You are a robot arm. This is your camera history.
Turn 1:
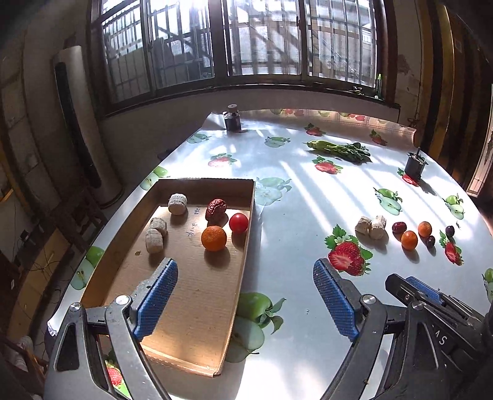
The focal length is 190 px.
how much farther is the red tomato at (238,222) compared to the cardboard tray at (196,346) 11.4 cm.
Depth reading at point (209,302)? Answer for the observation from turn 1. 20.7 cm.
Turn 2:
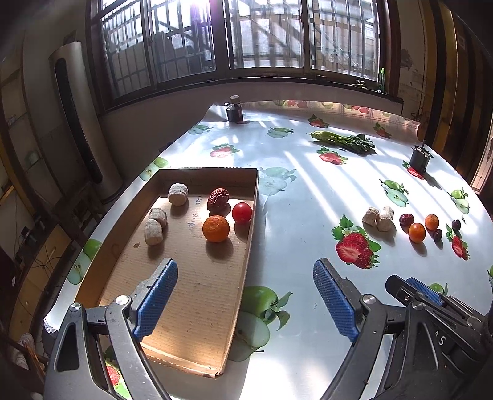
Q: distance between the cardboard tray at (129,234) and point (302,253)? 27.0 cm.
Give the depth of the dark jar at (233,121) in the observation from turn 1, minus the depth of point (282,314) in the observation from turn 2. 46.2 cm.
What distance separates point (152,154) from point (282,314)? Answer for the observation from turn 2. 182.4 cm.
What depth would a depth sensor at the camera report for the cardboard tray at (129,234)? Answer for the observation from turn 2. 27.1 cm.
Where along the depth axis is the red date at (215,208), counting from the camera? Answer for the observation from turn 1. 30.2 cm.
